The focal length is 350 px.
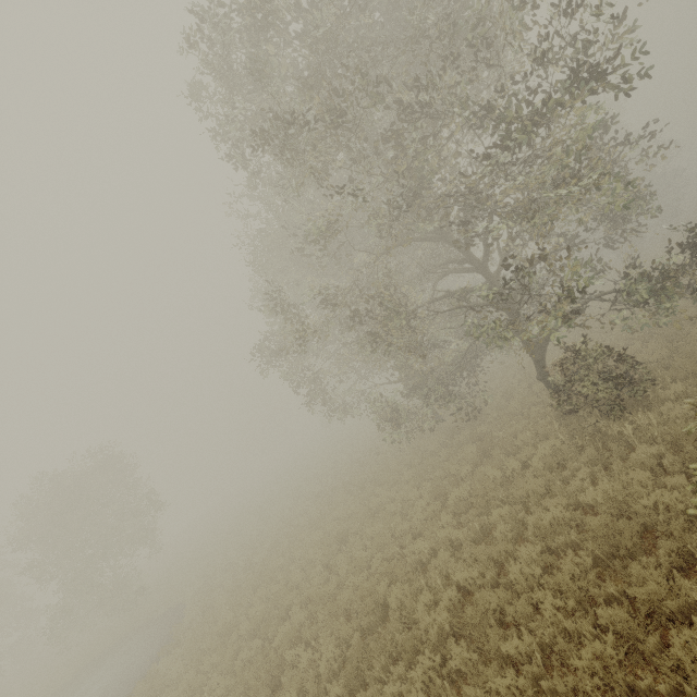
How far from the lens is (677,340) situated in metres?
12.2

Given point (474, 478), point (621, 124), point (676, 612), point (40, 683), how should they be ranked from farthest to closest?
1. point (621, 124)
2. point (40, 683)
3. point (474, 478)
4. point (676, 612)

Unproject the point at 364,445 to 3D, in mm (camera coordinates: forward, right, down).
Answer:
(27828, 1261, 7783)

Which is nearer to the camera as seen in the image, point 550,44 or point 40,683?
point 550,44

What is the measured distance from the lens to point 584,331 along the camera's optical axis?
1938 cm

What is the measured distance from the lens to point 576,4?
650 centimetres

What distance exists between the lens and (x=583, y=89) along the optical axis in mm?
6742

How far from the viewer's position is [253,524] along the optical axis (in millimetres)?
25375

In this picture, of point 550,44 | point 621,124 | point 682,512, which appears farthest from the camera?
point 621,124

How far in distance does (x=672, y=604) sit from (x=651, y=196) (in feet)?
40.6

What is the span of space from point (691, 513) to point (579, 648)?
2528mm

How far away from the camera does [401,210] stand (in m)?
9.70

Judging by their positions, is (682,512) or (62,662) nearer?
(682,512)

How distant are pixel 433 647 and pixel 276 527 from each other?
16677mm

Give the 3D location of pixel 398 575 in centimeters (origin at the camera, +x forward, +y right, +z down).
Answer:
(876, 125, 571)

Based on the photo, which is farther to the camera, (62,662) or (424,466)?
(62,662)

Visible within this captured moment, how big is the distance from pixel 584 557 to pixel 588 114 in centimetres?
833

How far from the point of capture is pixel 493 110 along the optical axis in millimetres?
7957

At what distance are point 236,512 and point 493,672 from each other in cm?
3500

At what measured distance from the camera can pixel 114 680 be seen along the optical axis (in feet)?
51.9

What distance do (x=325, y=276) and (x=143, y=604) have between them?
2495 centimetres

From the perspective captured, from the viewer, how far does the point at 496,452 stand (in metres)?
12.0

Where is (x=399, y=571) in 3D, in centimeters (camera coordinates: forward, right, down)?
(888, 129, 567)
